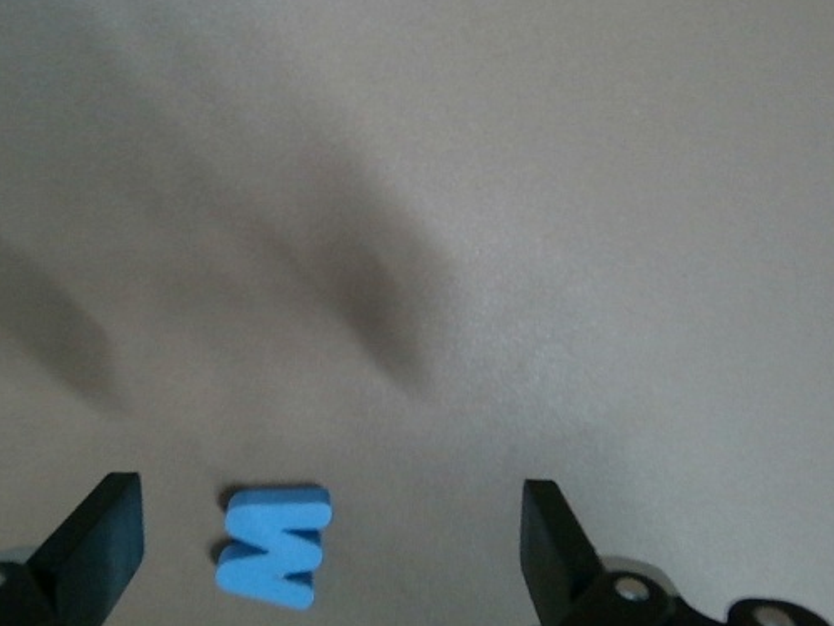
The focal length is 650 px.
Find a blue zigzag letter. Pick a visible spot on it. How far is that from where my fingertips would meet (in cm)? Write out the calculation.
Where the fingertips would meet: pixel (333, 510), depth ≈ 16.4 cm
Blue zigzag letter: pixel (271, 563), depth ≈ 19.5 cm
Forward = object depth − fingertip depth = 19.5 − 16.4 = 3.1 cm
Right of the fingertips ≈ -2.1 cm
Down from the fingertips ≈ 2.8 cm
Total distance = √(forward² + right² + down²) = √(3.1² + (-2.1)² + 2.8²) = 4.7 cm
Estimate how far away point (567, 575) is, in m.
0.12
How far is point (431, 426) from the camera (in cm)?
19.9
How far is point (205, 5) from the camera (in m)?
0.16
